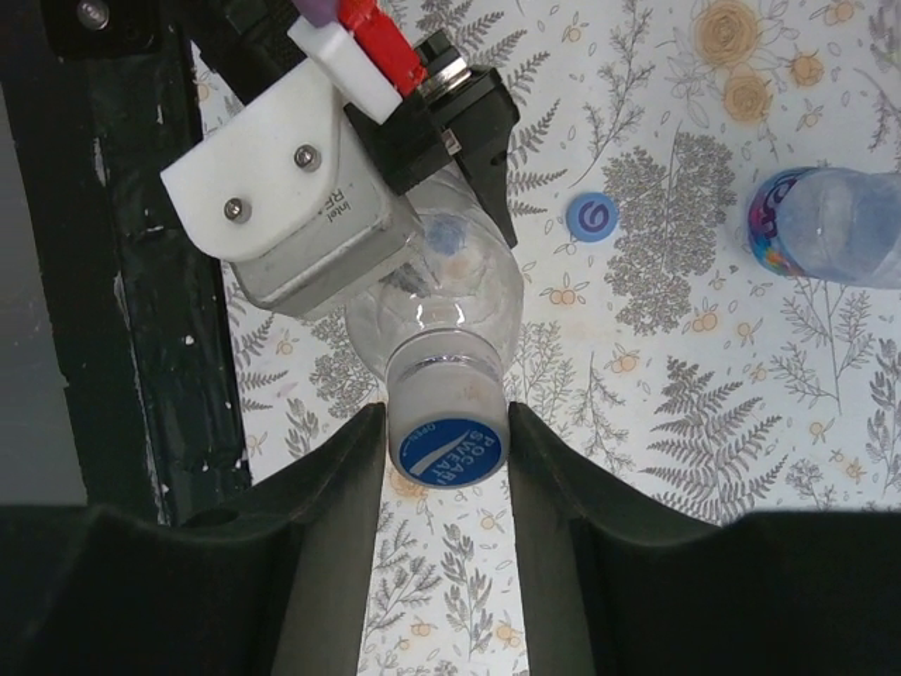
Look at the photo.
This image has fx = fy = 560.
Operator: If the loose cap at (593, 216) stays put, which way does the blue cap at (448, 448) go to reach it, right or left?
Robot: right
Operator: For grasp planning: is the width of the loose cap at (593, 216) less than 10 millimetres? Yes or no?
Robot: no
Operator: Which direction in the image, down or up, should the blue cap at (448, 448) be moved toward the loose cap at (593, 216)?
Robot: up
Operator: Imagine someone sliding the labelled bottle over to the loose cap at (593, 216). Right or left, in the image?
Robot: left
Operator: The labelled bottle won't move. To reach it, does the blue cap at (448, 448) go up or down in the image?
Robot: up
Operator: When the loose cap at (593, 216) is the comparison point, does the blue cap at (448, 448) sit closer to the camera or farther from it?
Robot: closer
